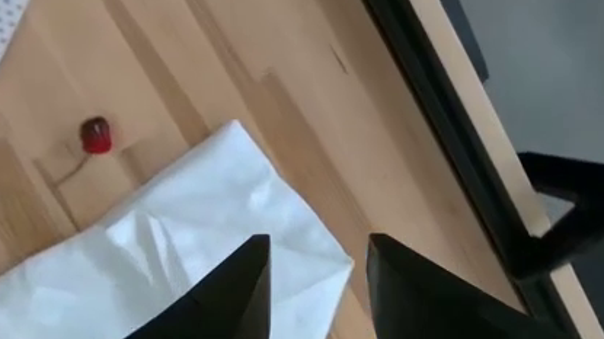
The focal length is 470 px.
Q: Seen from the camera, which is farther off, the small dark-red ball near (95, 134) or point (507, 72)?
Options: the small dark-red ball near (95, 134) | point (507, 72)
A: point (507, 72)
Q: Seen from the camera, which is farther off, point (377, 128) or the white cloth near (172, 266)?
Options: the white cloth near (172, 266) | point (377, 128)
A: point (377, 128)
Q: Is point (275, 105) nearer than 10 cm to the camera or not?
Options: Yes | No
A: No
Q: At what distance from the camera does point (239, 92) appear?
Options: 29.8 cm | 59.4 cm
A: 29.8 cm
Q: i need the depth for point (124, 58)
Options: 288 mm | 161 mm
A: 288 mm
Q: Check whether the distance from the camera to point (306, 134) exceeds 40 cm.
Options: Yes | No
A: No
